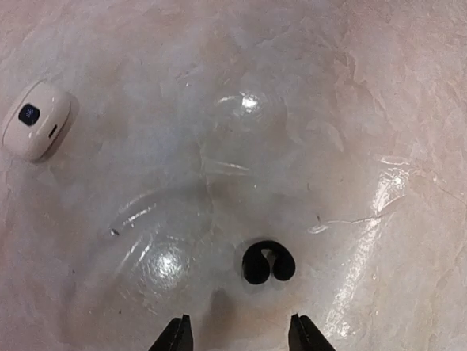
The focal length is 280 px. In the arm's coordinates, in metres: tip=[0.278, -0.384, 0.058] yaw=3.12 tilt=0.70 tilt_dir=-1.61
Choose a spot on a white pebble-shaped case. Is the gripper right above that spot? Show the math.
White pebble-shaped case: pixel (38, 120)
Spot straight below the gripper: (238, 307)
Error right in the image ~ -0.118 m
Error up in the image ~ 0.102 m
Image right, in the arm's axes = (cos(yaw), sin(yaw)) = (cos(3.12), sin(3.12)) = (-1.000, 0.022)
Image up, in the arm's axes = (-sin(yaw), cos(yaw)) = (-0.022, -1.000)
Move = error right * image right + error up * image up = -0.118 * (-1.000, 0.022) + 0.102 * (-0.022, -1.000) = (0.116, -0.105) m
New position = tip + move = (0.278, -0.384) + (0.116, -0.105) = (0.394, -0.489) m
Length of the move = sqrt(0.116**2 + (-0.105)**2) = 0.156 m
Lined up (within 0.02 m)? 0.156 >= 0.02, so no
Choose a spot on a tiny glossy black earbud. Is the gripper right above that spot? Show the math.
Tiny glossy black earbud: pixel (265, 264)
Spot straight below the gripper: (238, 307)
Error right in the image ~ 0.014 m
Error up in the image ~ 0.023 m
Image right, in the arm's axes = (cos(yaw), sin(yaw)) = (cos(3.12), sin(3.12)) = (-1.000, 0.022)
Image up, in the arm's axes = (-sin(yaw), cos(yaw)) = (-0.022, -1.000)
Move = error right * image right + error up * image up = 0.014 * (-1.000, 0.022) + 0.023 * (-0.022, -1.000) = (-0.015, -0.023) m
New position = tip + move = (0.278, -0.384) + (-0.015, -0.023) = (0.263, -0.407) m
Length of the move = sqrt((-0.015)**2 + (-0.023)**2) = 0.027 m
Lined up (within 0.02 m)? 0.027 >= 0.02, so no
